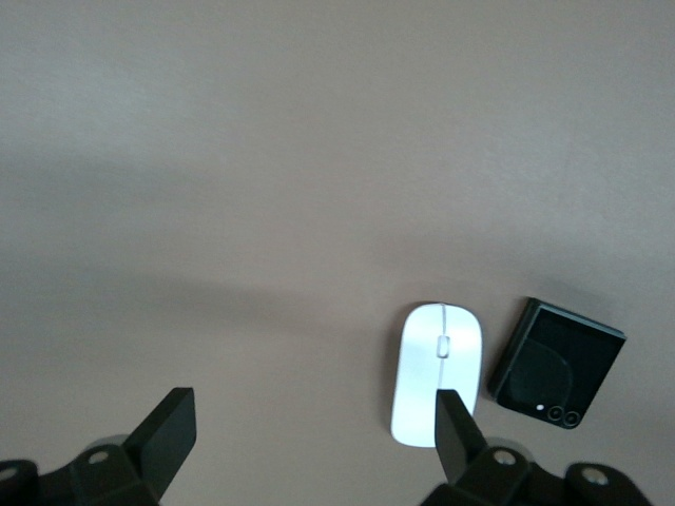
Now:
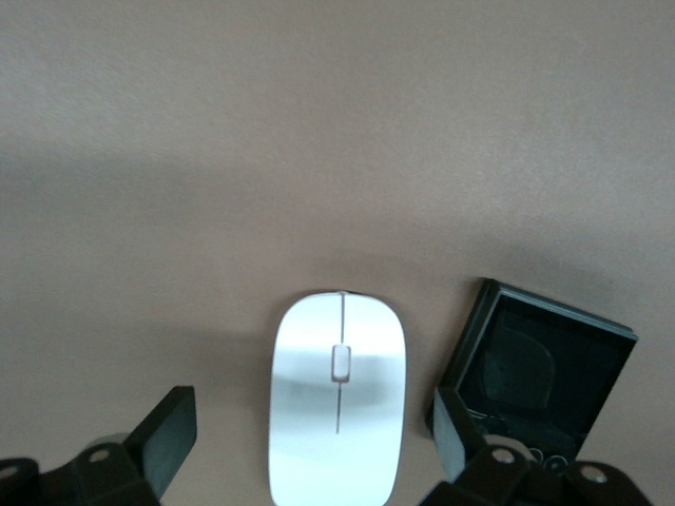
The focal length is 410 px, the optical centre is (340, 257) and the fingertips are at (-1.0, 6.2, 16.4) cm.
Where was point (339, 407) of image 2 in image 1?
[441, 373]
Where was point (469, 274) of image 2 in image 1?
[520, 294]
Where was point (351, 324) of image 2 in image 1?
[449, 323]
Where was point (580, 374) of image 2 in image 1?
[589, 360]
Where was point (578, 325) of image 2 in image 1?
[588, 329]
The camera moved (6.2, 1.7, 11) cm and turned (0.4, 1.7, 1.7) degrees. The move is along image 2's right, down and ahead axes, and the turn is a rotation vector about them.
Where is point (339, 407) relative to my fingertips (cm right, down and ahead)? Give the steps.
Same point in image 1: (441, 373)
Lens distortion: small
Corrected for the turn = (441, 373) rotated by (-0.4, -1.7, -1.7) degrees = (432, 372)
Shift in x = 432 - 339 = 93 px
Pixels from centre = 432 - 340 = 92 px
Depth = (focal length * move right - pixels from centre * move ahead) / shift = (410 * 6.2 - 92 * 11) / 93 = (2542 - 1012) / 93 = 1530 / 93 = 16.5 cm
Right of the camera = (x - centre x) * depth / focal length = (339 - 340) * 16.5 / 410 = 0.0 cm
Down from the camera = (y - centre y) * depth / focal length = (407 - 257) * 16.5 / 410 = 6.0 cm
From the fingertips = (right, down, depth) - fingertips = (0.0, 6.0, 16.5) - (-1.0, 6.2, 16.4) = (1.0, -0.2, 0.1) cm
If I closed now, would that point be between the fingertips? yes
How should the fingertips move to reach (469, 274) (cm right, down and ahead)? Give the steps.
Same point in image 1: (520, 294)
Lens distortion: small
Corrected for the turn = (520, 294) rotated by (-0.4, -1.7, -1.7) degrees = (507, 291)
Shift in x = 507 - 469 = 38 px
Pixels from centre = 507 - 340 = 167 px
Depth = (focal length * move right - pixels from centre * move ahead) / shift = (410 * 6.2 - 167 * 11) / 38 = (2542 - 1837) / 38 = 705 / 38 = 18.6 cm
Right of the camera = (x - centre x) * depth / focal length = (469 - 340) * 18.6 / 410 = 5.9 cm
Down from the camera = (y - centre y) * depth / focal length = (274 - 257) * 18.6 / 410 = 0.8 cm
From the fingertips = (right, down, depth) - fingertips = (5.9, 0.8, 18.6) - (-1.0, 6.2, 16.4) = (6.9, -5.4, 2.2) cm
If I closed now, would that point be between the fingertips? no
